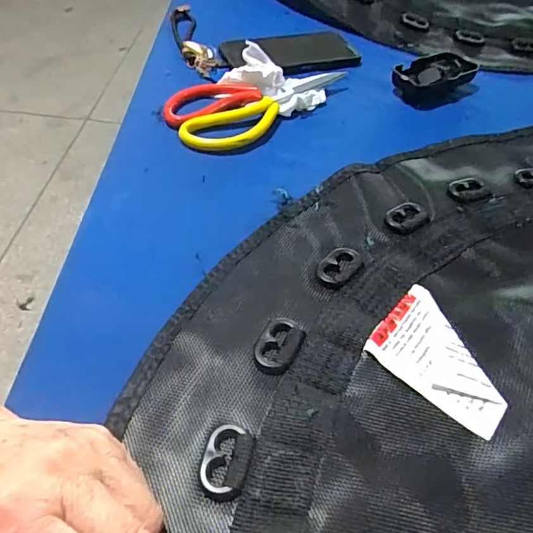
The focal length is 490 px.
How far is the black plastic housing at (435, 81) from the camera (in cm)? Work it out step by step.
Edges: (397, 92), (478, 65)
True span ≈ 10.1 cm
Span in the image = √((478 − 397)² + (92 − 65)²) = 85 px
Depth = focal length × true span / span in the image = 490 × 10.1 / 85 = 58.2 cm
